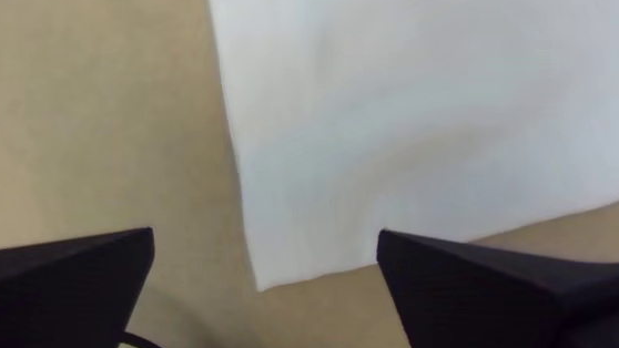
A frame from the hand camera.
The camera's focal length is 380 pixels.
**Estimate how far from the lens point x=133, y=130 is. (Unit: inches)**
Seen from the camera, point x=133, y=130 lies at a depth of 6.4 inches.

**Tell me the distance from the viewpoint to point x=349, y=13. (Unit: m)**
Measured from the camera, point x=349, y=13 is 0.149 meters away.

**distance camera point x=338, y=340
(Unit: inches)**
The camera sees point x=338, y=340 at a depth of 7.4 inches.

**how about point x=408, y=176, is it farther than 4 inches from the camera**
yep

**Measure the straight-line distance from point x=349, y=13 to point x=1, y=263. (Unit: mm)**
The 3D distance between point x=349, y=13 and point x=1, y=263 comes to 148 millimeters.

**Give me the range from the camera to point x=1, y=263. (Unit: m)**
The distance from the camera to point x=1, y=263 is 0.049 meters.

